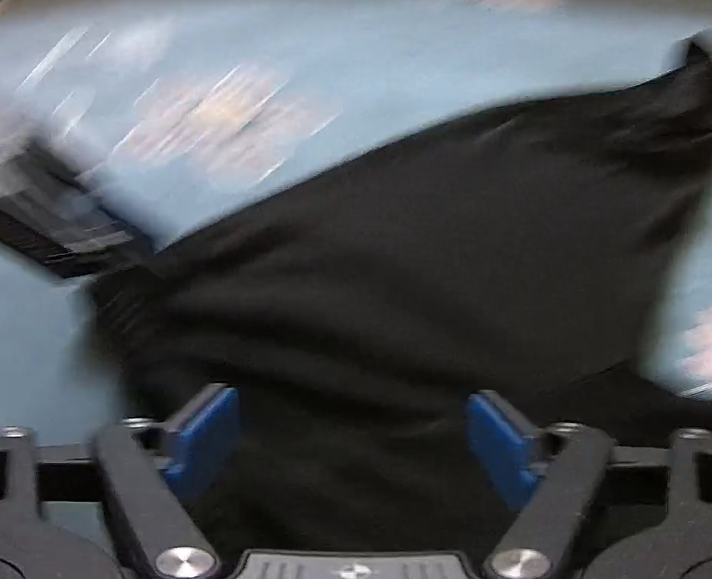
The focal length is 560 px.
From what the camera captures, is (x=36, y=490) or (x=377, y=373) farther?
(x=377, y=373)

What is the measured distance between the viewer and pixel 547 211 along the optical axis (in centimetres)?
38.9

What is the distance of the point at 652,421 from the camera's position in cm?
28.2

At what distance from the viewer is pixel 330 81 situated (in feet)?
1.601

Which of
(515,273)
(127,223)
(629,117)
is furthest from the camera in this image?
(629,117)

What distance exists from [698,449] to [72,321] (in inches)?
12.50

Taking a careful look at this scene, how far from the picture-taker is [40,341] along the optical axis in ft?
0.950

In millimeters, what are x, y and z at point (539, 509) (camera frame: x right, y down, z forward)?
(25, 30, 67)

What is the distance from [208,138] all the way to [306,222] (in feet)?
0.438

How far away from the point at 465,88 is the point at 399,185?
15.8 cm

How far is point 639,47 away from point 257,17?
0.458 meters

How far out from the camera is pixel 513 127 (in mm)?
450

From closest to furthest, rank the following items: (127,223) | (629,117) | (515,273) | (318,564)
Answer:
(318,564)
(127,223)
(515,273)
(629,117)

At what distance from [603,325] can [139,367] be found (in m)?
0.280

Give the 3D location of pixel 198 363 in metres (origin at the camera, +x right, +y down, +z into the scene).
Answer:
(-0.087, 0.041, 0.295)

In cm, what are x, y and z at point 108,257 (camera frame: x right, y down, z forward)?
(-11.2, -1.4, 23.2)

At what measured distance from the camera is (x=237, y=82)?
474 mm

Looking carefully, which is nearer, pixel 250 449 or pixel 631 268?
pixel 250 449

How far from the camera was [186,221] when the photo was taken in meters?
0.374

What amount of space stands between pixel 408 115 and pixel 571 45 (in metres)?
0.261

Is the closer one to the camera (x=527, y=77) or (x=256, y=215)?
(x=256, y=215)

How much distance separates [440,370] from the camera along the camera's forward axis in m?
0.309

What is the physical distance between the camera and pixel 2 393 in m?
0.268
